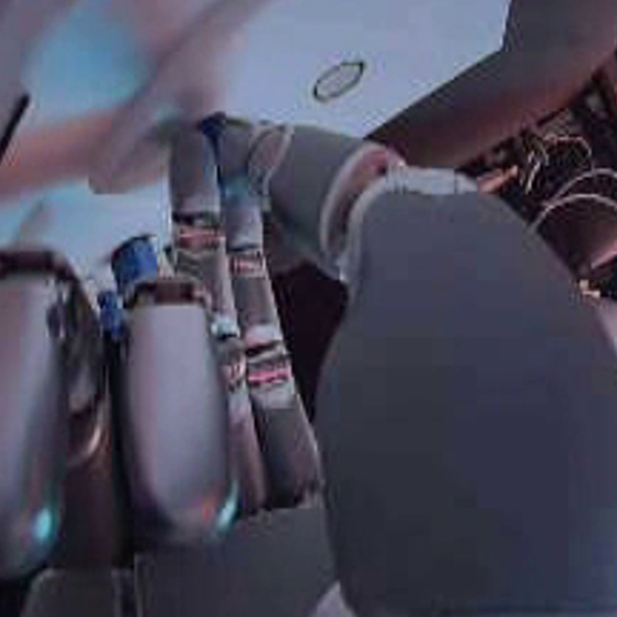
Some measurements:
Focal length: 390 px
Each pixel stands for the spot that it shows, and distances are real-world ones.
A straight line from the point at (495, 167) to the point at (427, 32) would be 148.9 cm long.
Comparing the point at (129, 104) with the point at (158, 152), the object at greater depth is the point at (158, 152).
The range from the camera to the point at (495, 167) is 140.0 cm.
From the lens, the point at (224, 118) is about 12.0 cm away.
The vector from the point at (155, 149) to the point at (224, 118) has a length of 2.5 cm.
